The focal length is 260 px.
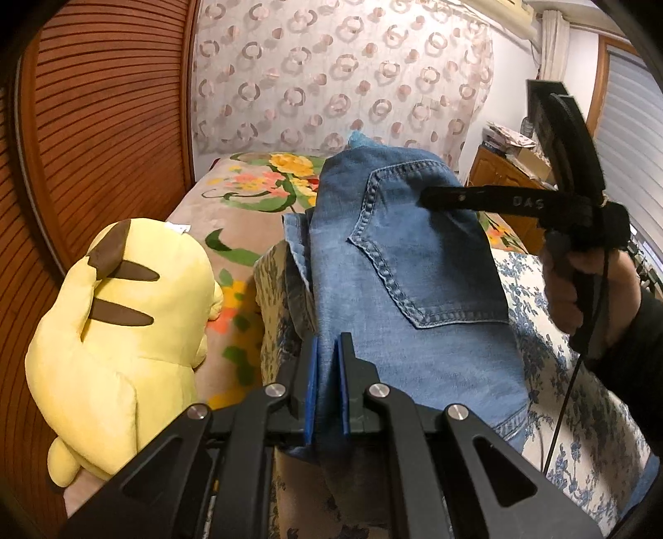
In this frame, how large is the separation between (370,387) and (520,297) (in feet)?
0.90

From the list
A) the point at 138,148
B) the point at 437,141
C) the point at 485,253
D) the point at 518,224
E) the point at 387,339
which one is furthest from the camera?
the point at 437,141

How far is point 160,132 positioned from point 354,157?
77.0 cm

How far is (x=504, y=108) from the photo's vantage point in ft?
4.92

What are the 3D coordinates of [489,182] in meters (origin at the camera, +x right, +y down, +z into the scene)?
(1.363, -0.789, 1.751)

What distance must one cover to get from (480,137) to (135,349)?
2.55 m

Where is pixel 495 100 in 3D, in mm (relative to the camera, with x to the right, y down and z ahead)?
(1446, -1526, 1459)

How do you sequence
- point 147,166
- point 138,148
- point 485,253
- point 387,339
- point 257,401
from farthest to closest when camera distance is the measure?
point 147,166 → point 138,148 → point 485,253 → point 387,339 → point 257,401

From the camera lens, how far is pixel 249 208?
27.70 inches

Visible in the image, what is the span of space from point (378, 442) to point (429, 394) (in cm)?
5.8

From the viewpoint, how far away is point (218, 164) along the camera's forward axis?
99.1 centimetres

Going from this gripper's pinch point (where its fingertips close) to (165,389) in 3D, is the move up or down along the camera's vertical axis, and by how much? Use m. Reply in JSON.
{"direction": "down", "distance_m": 0.106}

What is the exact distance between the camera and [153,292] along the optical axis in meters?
0.27

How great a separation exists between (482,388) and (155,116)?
3.035ft

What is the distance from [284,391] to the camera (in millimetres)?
78

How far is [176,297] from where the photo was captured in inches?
11.79

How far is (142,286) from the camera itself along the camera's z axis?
0.26 meters

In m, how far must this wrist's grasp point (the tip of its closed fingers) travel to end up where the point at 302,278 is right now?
0.05

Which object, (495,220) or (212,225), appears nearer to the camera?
(212,225)

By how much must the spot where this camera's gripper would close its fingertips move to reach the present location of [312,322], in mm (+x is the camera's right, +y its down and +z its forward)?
(-10, -8, 11)

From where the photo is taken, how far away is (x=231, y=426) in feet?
0.21

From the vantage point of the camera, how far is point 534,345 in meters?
0.20

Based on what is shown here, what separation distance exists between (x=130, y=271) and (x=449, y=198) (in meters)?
0.36

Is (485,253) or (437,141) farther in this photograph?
(437,141)

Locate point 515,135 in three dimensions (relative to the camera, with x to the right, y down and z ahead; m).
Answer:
(1.550, -1.168, 1.454)

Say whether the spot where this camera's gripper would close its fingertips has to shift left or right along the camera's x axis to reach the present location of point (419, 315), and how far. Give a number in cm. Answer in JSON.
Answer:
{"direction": "right", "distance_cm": 5.5}
